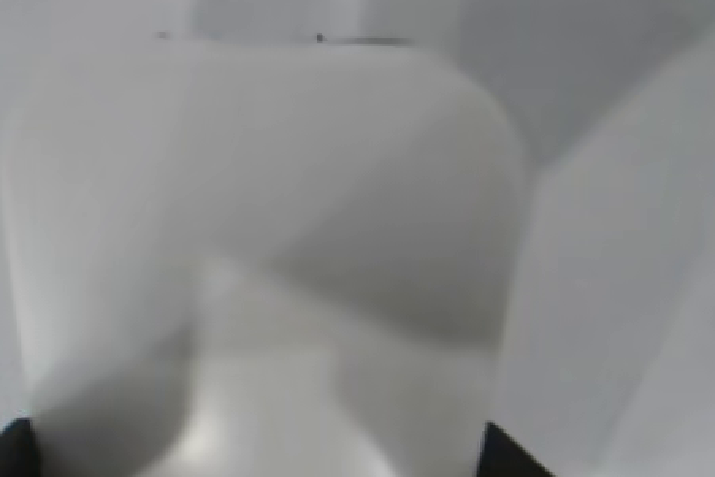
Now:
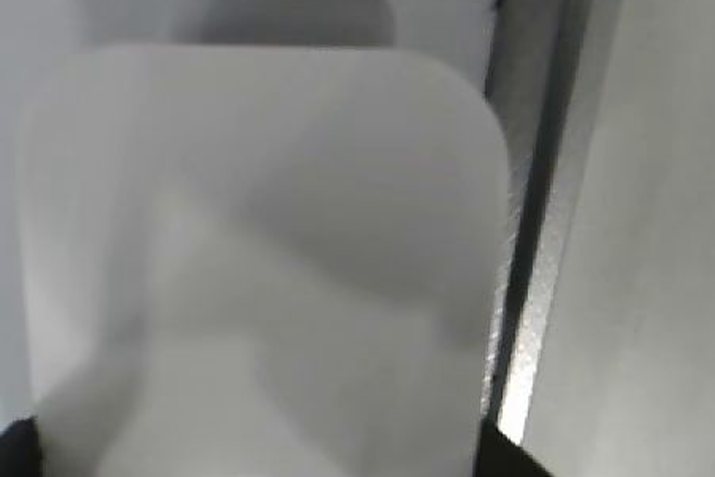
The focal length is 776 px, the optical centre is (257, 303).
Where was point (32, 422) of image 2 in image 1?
on the gripper
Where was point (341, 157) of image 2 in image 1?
out of view
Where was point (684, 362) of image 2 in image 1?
out of view
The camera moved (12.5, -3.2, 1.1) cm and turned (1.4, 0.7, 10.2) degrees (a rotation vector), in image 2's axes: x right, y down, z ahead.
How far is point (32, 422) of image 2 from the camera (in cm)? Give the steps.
Match in image 1: it moves with the camera, so can't triangulate
Depth by eye ≈ 11.2 cm
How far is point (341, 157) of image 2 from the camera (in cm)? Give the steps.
Match in image 1: out of view, so can't triangulate
Depth by eye ≈ 9.7 cm
